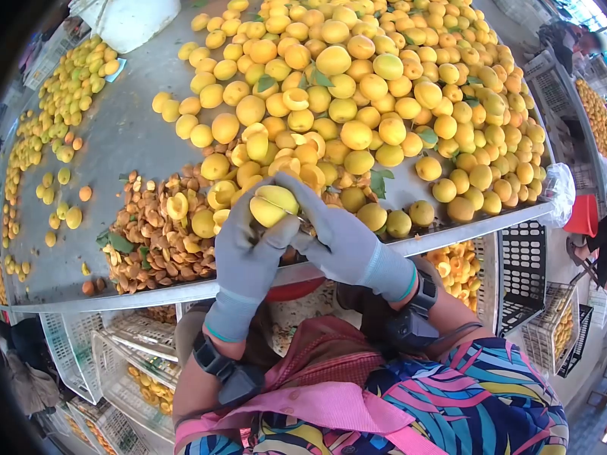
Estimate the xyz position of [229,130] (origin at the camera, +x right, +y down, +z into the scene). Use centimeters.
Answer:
(-12.5, -15.9, 34.9)

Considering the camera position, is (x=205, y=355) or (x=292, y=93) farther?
(x=292, y=93)

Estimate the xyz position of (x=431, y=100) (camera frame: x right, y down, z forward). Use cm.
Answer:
(20.7, -21.8, 30.6)

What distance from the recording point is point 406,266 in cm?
23.9

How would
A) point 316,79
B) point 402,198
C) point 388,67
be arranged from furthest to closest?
point 402,198 → point 316,79 → point 388,67

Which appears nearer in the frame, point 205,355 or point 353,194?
point 205,355

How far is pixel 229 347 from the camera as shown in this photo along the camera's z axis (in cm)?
22.6

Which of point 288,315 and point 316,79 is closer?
point 316,79

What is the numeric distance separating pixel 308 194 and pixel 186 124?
277 millimetres

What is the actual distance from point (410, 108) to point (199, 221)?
0.39 metres

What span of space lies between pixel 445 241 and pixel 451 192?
0.09m

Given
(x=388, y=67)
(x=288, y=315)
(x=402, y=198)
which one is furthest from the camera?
(x=288, y=315)

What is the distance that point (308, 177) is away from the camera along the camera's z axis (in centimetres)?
34.0

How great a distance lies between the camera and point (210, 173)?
0.35 meters

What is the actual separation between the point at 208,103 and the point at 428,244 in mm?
445

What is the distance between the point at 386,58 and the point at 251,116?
0.23 m

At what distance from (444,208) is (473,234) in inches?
3.06

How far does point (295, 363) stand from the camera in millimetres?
357

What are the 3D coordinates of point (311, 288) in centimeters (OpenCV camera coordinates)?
(1.7, 14.8, 55.6)

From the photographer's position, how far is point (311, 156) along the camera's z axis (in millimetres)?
351

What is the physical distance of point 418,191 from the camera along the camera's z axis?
39.9 centimetres

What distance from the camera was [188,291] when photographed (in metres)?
0.31

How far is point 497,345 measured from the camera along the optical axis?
184 mm
